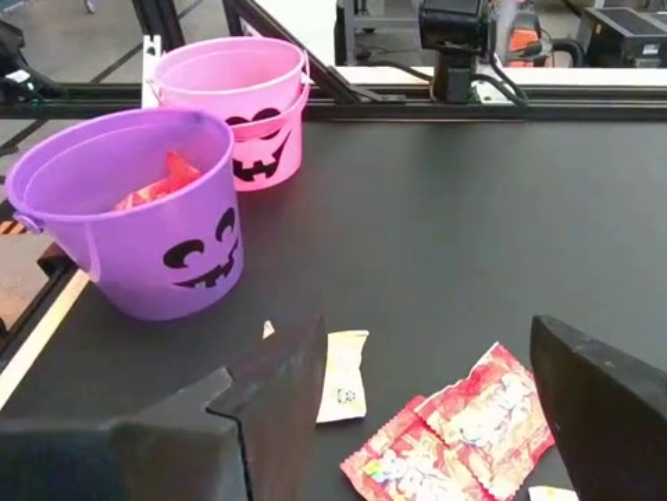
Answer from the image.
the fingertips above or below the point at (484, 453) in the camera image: above
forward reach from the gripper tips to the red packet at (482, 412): 0.132 meters
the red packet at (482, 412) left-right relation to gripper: right
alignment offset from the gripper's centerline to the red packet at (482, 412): 0.044 meters right / 0.136 meters down
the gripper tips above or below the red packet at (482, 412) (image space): above
